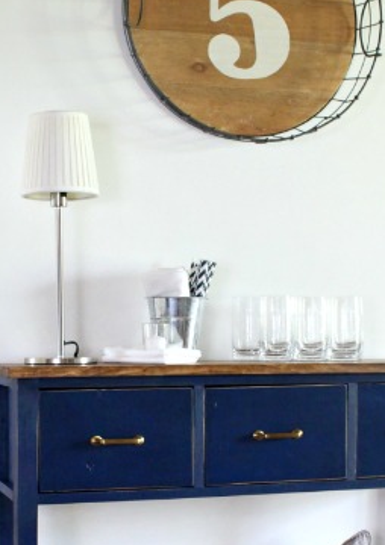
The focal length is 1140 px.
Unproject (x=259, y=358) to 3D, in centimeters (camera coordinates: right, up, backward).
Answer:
(14, -18, -236)

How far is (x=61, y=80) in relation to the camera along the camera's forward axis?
2370 mm

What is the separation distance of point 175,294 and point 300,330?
31 centimetres

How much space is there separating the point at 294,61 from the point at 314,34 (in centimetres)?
8

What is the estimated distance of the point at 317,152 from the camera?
2545mm

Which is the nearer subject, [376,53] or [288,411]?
[288,411]

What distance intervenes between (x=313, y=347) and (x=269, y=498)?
14.2 inches

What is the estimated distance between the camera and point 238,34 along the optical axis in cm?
248

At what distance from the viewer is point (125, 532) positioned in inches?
92.8

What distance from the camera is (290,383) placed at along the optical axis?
2.17 m

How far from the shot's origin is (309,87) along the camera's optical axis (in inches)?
99.2

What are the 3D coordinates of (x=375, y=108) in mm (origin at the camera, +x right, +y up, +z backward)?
(406, 364, -2595)

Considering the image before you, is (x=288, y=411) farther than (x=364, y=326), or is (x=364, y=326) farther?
(x=364, y=326)

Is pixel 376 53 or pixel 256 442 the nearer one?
pixel 256 442

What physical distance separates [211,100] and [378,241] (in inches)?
19.6

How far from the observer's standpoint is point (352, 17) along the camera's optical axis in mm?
2568

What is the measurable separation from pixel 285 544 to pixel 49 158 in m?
1.00

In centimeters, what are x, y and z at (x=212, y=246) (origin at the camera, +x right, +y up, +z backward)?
(4, 6, -246)

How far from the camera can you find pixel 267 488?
2148mm

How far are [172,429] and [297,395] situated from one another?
27 cm

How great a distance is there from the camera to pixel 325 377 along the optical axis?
2.20 m
